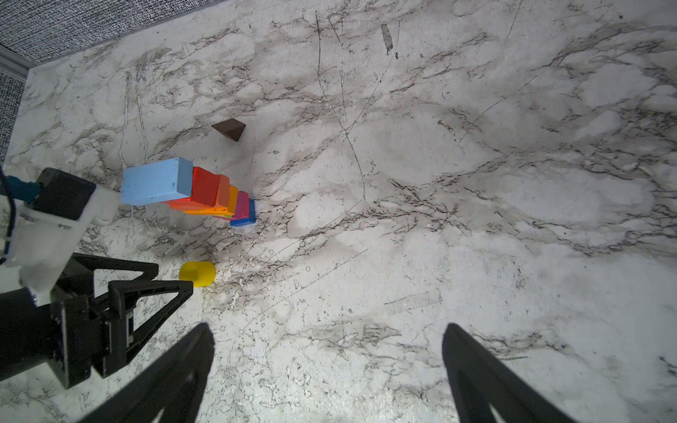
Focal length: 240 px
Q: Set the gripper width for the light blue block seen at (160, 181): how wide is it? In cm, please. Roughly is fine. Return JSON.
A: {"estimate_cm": 3}
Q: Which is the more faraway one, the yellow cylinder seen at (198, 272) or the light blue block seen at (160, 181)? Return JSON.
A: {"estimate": "yellow cylinder"}
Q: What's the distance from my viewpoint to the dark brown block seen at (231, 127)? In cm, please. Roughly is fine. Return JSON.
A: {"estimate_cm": 34}
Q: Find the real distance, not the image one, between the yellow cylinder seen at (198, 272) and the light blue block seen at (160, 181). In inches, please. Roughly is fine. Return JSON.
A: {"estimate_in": 6}
